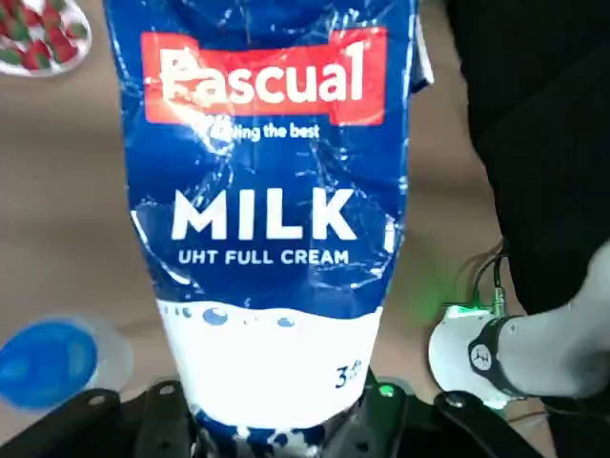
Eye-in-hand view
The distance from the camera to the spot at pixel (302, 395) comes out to 8.4 cm.
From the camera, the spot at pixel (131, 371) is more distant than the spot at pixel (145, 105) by 41.7 cm.
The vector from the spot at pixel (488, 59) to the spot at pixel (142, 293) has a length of 93.1 cm.
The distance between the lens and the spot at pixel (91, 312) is 49.8 cm.
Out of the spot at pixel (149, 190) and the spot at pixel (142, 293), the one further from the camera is the spot at pixel (142, 293).
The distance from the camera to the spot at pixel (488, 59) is 90.0 cm.
